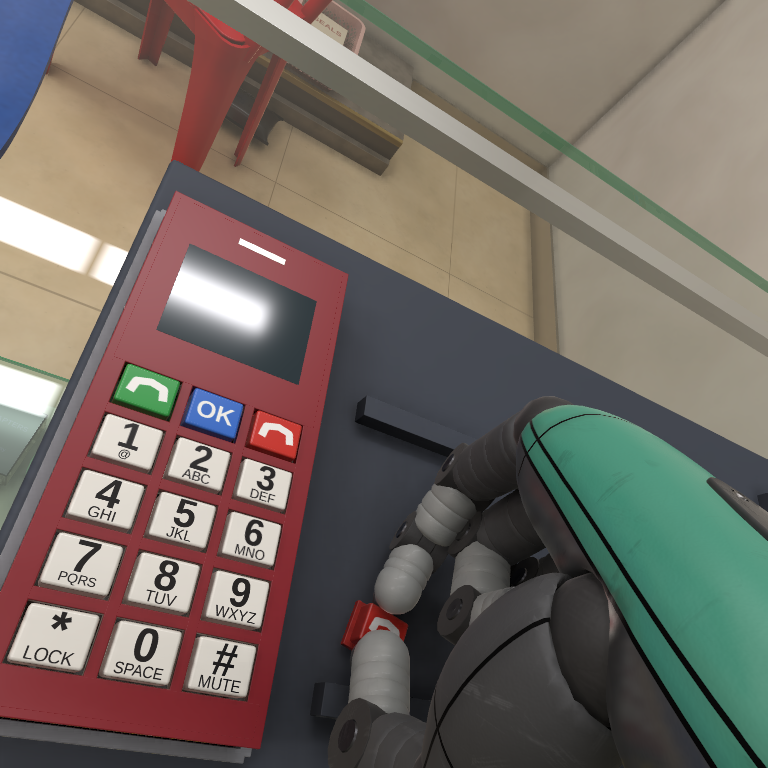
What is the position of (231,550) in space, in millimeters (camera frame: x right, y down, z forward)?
(-38, 41, 149)

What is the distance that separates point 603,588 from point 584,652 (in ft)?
0.033

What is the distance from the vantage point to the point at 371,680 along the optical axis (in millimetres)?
148

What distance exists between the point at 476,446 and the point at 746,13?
1.925m

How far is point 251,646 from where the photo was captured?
0.142m

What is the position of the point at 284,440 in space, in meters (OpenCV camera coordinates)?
(-0.028, 0.016, 0.169)

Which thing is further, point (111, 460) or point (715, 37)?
point (715, 37)

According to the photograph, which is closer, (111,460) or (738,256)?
(111,460)

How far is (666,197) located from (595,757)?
5.644 ft

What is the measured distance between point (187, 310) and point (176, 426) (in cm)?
3.6

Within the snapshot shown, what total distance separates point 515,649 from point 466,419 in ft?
0.488

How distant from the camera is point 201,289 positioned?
177 mm

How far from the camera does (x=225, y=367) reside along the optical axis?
0.170m

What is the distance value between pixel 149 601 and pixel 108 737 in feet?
0.102

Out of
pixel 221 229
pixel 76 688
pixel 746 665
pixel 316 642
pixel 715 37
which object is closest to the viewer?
pixel 746 665

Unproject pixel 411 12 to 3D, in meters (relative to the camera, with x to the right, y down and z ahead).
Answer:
(0.080, -1.087, 1.753)

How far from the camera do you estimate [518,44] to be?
5.896 feet

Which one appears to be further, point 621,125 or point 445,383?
point 621,125

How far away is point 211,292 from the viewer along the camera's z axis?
0.585 feet

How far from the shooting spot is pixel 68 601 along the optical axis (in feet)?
0.419

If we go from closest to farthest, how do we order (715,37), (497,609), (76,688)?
(497,609) → (76,688) → (715,37)

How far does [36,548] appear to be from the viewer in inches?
5.06

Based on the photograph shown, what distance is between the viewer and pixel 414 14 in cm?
175.7
